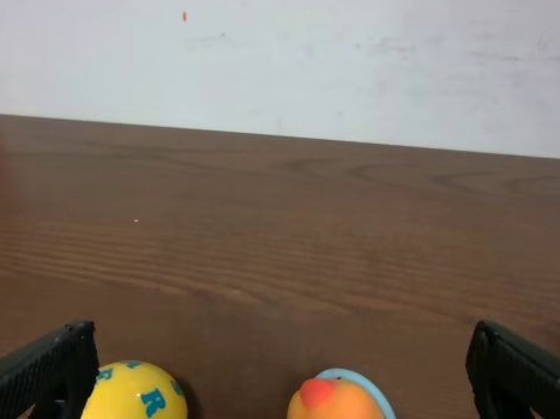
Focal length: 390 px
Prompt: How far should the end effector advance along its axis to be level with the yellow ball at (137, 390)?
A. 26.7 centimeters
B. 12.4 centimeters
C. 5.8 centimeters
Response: C

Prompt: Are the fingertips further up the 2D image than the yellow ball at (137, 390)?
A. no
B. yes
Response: B

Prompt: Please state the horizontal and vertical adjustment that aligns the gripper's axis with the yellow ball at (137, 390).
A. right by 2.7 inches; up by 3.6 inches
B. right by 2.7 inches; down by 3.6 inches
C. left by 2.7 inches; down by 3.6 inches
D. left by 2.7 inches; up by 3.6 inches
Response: C

